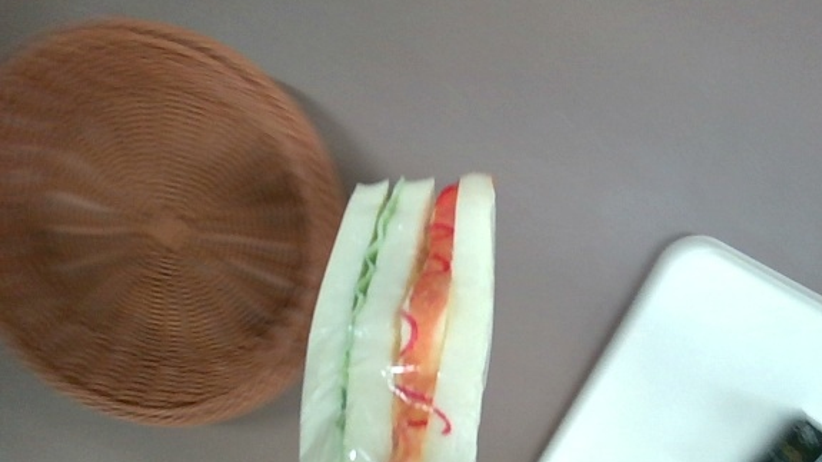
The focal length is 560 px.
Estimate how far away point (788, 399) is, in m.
0.468
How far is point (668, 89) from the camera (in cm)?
42.2
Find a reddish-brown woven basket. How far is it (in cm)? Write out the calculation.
Position in the image: (173, 200)
Edge pixels: (170, 27), (170, 424)
Apparent size = 424 - 27 = 397 px
Real size: about 29.0 cm
Depth = focal length * real size / apparent size = 560 * 29.0 / 397 = 40.9 cm
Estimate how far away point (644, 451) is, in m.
0.480
